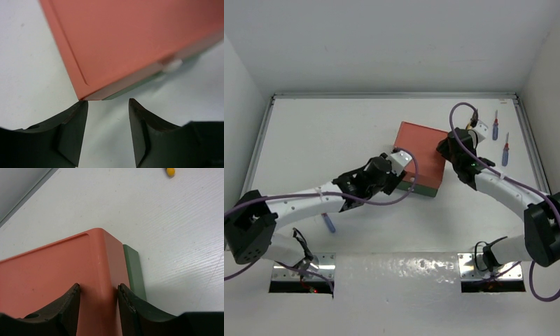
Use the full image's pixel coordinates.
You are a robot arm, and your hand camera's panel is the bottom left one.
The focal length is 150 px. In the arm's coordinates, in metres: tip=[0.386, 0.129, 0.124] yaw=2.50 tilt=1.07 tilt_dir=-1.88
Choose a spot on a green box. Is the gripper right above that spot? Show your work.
Green box: at (133, 269)
Going straight down, the gripper lands at: (99, 286)
Gap right in the picture ≈ 0.009 m
Gap up in the picture ≈ 0.021 m
Picture right, in the arm's axes = (cos(yaw), sin(yaw)) = (cos(2.50), sin(2.50)) = (-0.801, 0.598)
Picture up, in the arm's axes = (-sin(yaw), cos(yaw)) = (-0.598, -0.801)
Move = gap right * picture right + gap up * picture up = 0.009 * (-0.801, 0.598) + 0.021 * (-0.598, -0.801) = (-0.020, -0.011) m
Target = tip + move = (0.386, 0.129) + (-0.020, -0.011) = (0.366, 0.118) m
Distance to move = sqrt((-0.020)^2 + (-0.011)^2) = 0.023 m
Lined up (within 0.02 m)? 0.023 >= 0.02, so no
